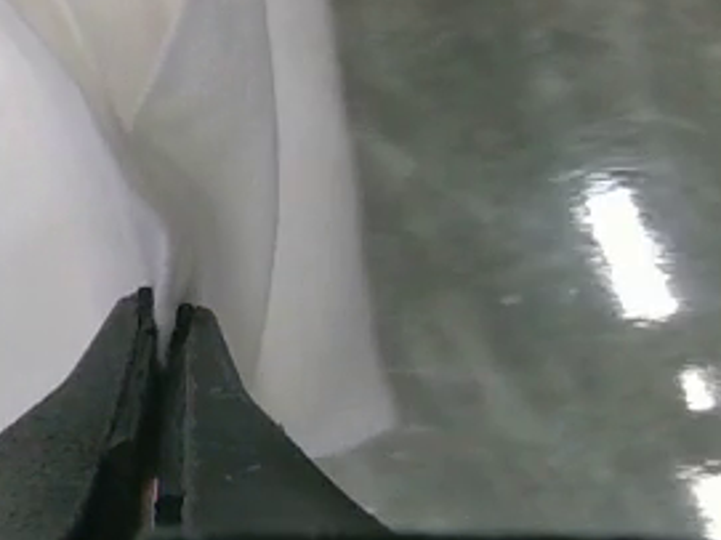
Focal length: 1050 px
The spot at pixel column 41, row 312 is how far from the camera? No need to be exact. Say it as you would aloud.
twenty-five centimetres
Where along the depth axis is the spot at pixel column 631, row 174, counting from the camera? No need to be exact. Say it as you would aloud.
twenty-five centimetres
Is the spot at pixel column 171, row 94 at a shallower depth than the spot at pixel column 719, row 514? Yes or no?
yes
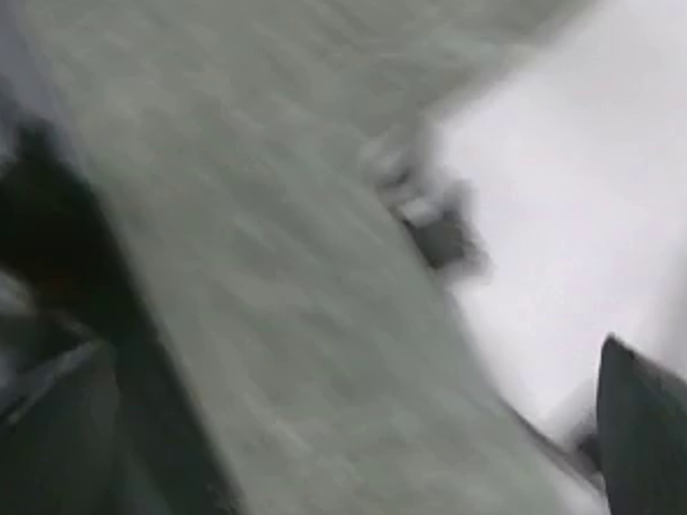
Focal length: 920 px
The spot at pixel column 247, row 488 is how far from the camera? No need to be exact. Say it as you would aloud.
fifty-one centimetres
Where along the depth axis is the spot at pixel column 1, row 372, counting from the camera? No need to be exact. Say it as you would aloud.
sixty-seven centimetres
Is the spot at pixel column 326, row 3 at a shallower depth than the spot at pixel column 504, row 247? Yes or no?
no
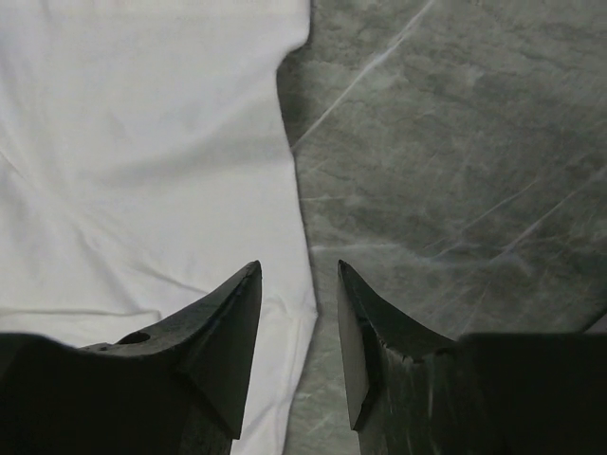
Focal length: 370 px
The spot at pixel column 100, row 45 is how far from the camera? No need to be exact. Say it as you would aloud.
eighteen centimetres
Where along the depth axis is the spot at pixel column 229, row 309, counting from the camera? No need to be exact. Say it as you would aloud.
ten centimetres
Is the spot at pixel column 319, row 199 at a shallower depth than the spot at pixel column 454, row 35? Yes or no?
no
